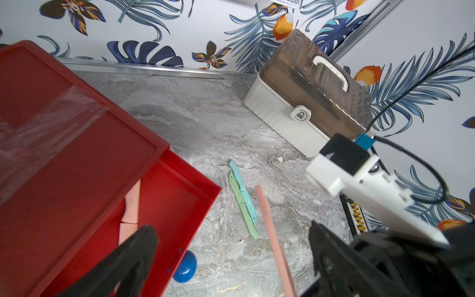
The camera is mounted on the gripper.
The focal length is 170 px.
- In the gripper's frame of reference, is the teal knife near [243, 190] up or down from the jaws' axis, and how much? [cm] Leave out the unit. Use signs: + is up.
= -23.5
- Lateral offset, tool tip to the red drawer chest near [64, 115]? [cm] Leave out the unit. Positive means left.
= 18.6
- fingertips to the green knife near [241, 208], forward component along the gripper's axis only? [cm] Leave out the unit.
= 25.5
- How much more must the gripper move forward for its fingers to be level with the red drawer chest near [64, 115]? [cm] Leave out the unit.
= 11.2
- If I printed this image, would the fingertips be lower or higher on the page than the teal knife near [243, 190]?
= lower
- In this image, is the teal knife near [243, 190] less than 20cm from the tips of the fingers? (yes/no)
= no
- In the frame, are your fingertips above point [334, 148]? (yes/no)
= no
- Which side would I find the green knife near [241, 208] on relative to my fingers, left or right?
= right
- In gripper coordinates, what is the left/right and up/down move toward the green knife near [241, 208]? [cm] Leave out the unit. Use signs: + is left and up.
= -2.1, -26.0
